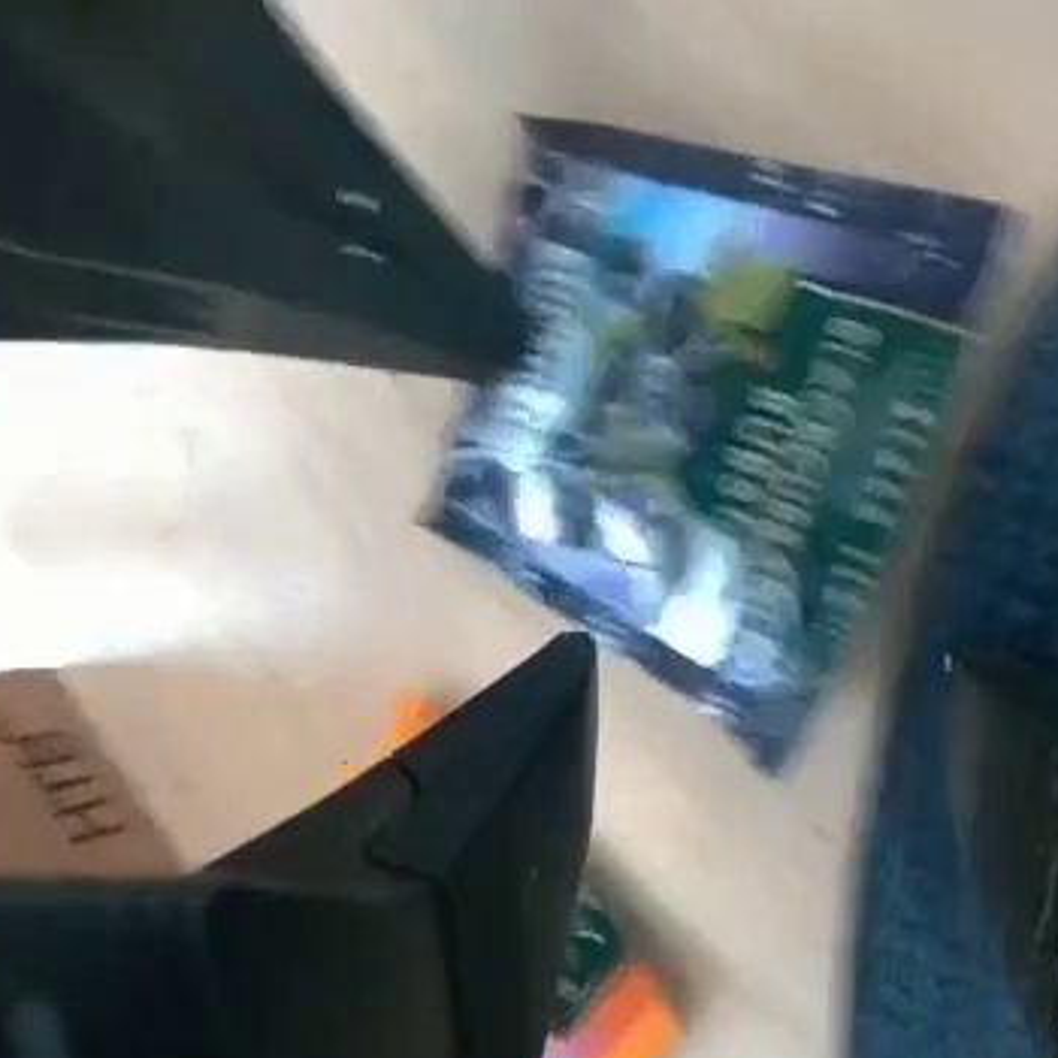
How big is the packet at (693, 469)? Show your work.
True size: about 6.8 cm
Endpoints: (645, 668), (770, 160)
Apparent size = sqrt((770 - 645)^2 + (668 - 160)^2) = 523 px
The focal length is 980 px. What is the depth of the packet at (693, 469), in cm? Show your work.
Distance = focal length * true size / apparent size = 980 * 6.8 / 523 = 12.7 cm
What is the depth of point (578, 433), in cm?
13.9
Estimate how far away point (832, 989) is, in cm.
12.3
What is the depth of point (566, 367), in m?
0.140
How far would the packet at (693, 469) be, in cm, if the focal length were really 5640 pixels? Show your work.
Distance = focal length * true size / apparent size = 5640 * 6.8 / 523 = 73.3 cm
